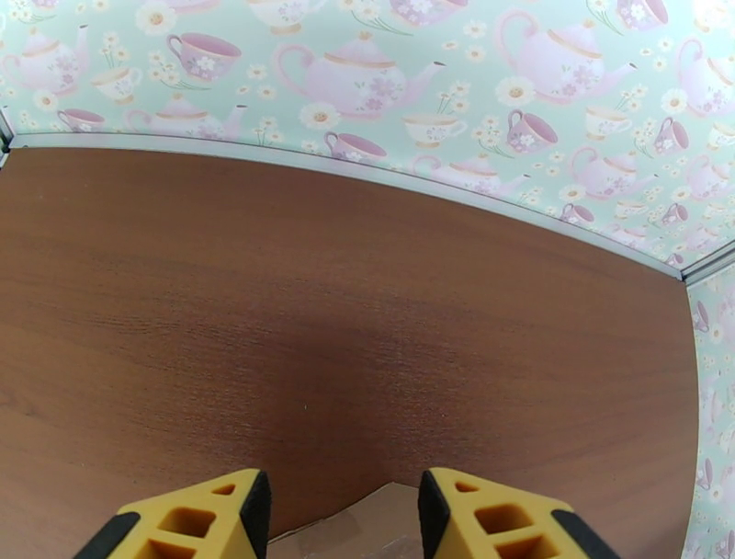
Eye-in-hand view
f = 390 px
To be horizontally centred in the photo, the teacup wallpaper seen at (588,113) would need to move left.
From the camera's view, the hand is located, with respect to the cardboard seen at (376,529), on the left.
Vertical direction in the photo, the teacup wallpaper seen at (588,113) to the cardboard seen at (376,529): down.
